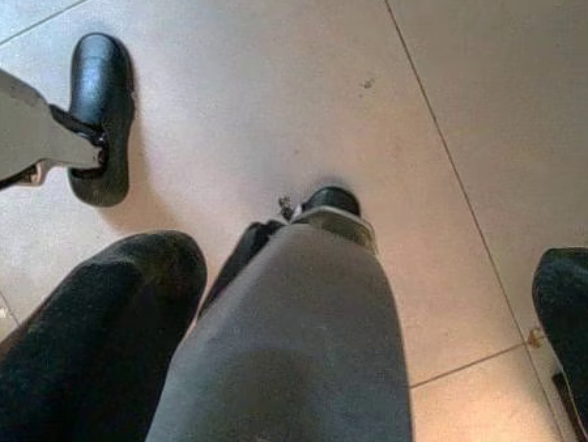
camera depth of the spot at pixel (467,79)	57.3 cm
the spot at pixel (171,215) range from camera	64.2 cm
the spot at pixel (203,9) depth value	58.7 cm
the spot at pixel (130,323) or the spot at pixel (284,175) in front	the spot at pixel (130,323)
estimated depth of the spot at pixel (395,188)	60.9 cm
